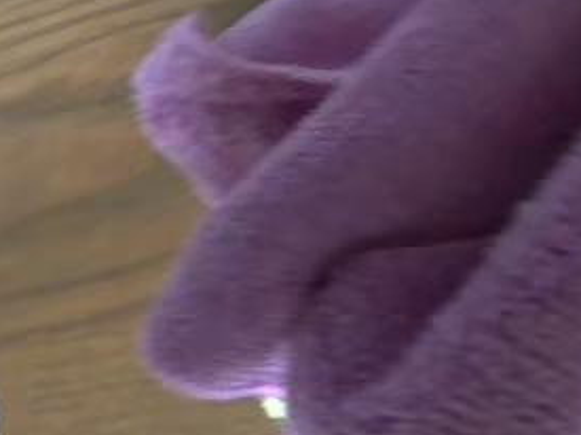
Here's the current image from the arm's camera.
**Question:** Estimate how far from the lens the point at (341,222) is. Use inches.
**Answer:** 4.9in

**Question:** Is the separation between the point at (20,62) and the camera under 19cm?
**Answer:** no

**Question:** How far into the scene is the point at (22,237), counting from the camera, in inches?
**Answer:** 9.7in

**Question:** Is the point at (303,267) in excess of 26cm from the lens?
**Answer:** no

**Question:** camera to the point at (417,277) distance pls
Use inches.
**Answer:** 4.9in

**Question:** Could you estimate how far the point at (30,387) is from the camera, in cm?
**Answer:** 24.0cm

